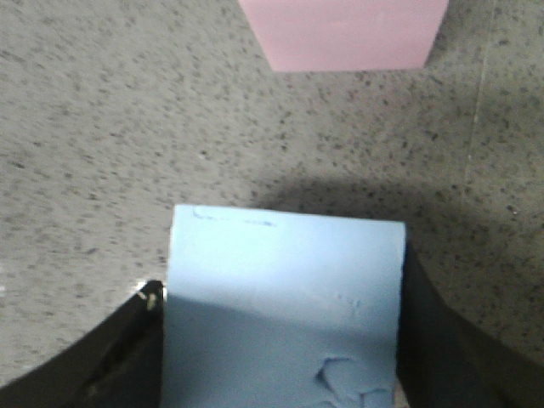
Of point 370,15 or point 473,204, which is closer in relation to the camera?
point 370,15

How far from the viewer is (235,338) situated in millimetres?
96

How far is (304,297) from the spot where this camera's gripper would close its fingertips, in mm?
24

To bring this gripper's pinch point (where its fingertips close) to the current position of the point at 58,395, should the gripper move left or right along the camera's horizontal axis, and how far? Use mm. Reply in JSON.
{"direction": "left", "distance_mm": 35}

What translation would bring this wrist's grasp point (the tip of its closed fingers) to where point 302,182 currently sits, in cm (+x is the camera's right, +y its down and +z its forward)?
(1.1, -3.7, 6.2)

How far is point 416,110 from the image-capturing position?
173 mm

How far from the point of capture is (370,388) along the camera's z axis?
0.223 ft

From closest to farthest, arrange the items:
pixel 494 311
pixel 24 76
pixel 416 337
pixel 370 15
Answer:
pixel 416 337 → pixel 370 15 → pixel 494 311 → pixel 24 76

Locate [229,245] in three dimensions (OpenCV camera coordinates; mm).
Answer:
(-10, 12, 99)

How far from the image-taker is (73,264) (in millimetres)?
193

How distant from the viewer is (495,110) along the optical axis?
167 mm

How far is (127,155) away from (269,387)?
135 millimetres

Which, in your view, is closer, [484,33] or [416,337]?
[416,337]

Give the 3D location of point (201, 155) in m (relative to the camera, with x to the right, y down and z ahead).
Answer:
(-0.031, -0.018, 0.188)

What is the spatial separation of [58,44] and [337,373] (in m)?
0.199

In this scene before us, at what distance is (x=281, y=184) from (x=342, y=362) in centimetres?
9.5

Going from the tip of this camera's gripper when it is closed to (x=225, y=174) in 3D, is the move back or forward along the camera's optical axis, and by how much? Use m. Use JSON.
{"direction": "forward", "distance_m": 0.068}

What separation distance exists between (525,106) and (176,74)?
14.8 cm

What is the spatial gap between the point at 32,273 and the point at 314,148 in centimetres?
14.3

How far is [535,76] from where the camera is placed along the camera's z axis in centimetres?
16.6

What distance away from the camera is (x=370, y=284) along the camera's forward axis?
0.311 feet

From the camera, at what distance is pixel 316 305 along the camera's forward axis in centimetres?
9.4

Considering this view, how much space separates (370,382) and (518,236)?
12.2 centimetres

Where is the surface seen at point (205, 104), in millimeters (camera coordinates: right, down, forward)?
(-29, -41, 190)

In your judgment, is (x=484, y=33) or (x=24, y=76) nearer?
(x=484, y=33)

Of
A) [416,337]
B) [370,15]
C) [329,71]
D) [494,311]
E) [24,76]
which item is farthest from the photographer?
[24,76]

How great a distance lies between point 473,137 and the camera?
16.7cm
